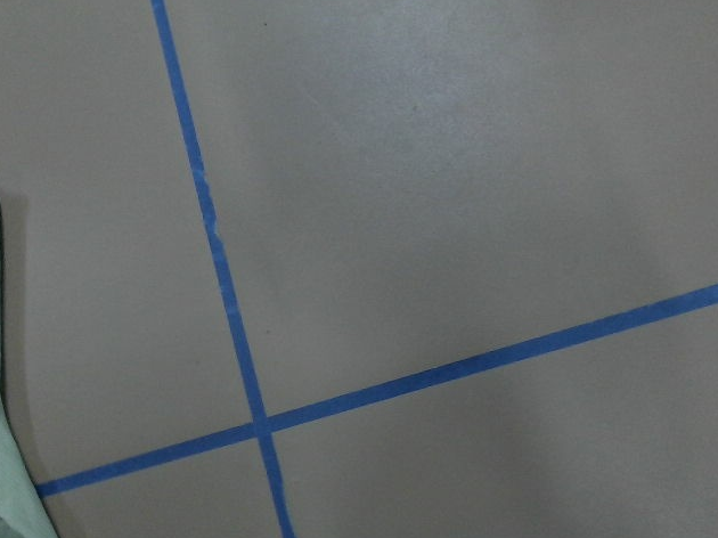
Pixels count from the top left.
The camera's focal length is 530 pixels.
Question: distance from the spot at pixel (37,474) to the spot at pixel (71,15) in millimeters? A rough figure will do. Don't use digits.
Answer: three hundred fifty millimetres

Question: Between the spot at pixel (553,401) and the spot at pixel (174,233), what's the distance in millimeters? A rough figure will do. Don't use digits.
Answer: two hundred seventy-one millimetres

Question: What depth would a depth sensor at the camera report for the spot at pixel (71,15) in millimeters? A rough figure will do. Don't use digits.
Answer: four hundred sixteen millimetres

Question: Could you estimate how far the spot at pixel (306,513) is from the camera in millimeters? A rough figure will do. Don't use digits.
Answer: three hundred twenty-eight millimetres

